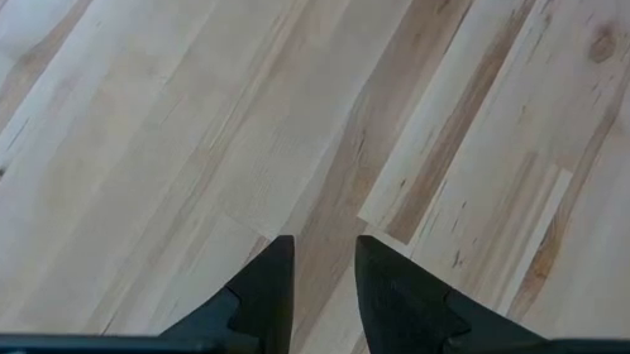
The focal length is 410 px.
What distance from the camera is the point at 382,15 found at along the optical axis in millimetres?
335

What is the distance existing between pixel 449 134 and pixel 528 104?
0.069 meters

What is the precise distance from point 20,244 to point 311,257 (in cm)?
21.5

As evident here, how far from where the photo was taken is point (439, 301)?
0.233ft

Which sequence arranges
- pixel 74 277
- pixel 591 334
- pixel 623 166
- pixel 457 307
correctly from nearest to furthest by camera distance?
pixel 457 307
pixel 74 277
pixel 591 334
pixel 623 166

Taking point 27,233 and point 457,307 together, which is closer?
point 457,307

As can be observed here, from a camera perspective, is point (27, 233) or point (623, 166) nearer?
point (27, 233)

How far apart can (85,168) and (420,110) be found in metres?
0.261

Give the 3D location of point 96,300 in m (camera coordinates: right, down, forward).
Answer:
(-0.159, 0.090, 0.286)

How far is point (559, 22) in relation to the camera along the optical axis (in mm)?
346

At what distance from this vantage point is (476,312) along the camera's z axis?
0.221 ft

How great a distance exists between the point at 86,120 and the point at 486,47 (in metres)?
0.320

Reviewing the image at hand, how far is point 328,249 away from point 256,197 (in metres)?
0.066

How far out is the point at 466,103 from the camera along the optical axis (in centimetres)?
33.0

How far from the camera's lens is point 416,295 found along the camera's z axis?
0.241 feet

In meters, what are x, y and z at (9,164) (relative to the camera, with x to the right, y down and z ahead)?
(-0.231, -0.009, 0.295)

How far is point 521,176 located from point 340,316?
0.578ft

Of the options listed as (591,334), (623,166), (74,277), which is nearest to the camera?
(74,277)

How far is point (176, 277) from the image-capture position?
0.962ft

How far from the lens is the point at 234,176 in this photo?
307 mm

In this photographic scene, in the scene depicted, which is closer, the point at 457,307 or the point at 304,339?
the point at 457,307

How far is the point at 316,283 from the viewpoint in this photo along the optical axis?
11.84 inches

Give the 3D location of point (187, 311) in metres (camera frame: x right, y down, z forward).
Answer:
(-0.092, 0.098, 0.291)
